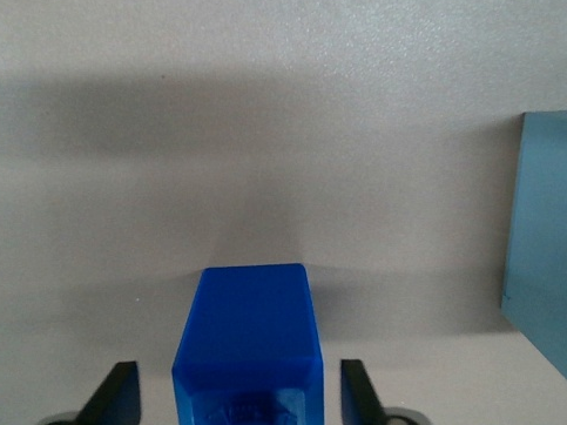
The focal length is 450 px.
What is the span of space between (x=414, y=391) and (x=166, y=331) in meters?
0.123

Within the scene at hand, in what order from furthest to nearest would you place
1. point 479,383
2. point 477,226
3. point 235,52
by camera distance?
point 479,383, point 477,226, point 235,52

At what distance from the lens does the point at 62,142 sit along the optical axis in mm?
179

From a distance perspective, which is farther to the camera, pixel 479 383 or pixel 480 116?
pixel 479 383

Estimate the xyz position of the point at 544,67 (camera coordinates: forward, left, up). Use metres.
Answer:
(0.177, -0.101, 0.056)

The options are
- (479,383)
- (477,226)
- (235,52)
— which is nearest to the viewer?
(235,52)

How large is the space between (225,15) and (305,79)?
1.49 inches

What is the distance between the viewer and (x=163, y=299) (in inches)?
7.94

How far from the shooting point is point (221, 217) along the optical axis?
0.191 meters

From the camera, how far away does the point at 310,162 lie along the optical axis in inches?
7.29

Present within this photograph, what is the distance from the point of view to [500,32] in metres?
0.172

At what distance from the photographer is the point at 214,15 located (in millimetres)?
167

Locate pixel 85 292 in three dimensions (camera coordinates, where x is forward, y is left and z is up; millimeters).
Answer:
(200, 89, -36)

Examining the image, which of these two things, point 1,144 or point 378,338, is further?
point 378,338

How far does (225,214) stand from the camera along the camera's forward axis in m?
0.191

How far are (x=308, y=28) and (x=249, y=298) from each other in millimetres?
104

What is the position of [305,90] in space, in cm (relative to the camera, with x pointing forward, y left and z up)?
(17.6, -0.9, 4.7)

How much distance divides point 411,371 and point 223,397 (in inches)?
4.67

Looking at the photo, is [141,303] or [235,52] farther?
[141,303]

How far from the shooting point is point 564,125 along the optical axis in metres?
0.158

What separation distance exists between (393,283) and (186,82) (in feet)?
0.403

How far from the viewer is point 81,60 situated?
170 mm

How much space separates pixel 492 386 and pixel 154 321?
0.165 m
